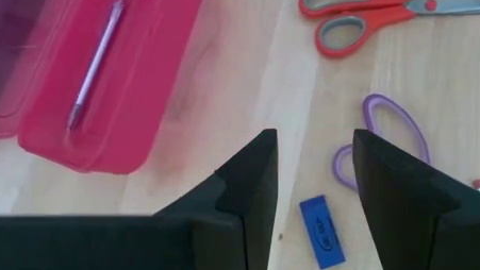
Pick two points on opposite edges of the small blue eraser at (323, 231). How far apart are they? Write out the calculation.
True size ≈ 2.1 cm
Edge pixels: (308, 236), (335, 228)
Apparent size = √((335 - 308)² + (236 - 228)²) = 28 px
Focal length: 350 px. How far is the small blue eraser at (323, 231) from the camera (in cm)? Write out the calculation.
Depth = focal length × true size / apparent size = 350 × 2.1 / 28 = 26.2 cm
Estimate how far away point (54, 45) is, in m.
0.31
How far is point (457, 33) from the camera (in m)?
0.30
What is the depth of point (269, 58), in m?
0.31
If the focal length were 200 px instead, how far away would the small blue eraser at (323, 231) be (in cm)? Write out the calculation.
Depth = focal length × true size / apparent size = 200 × 2.1 / 28 = 15.0 cm
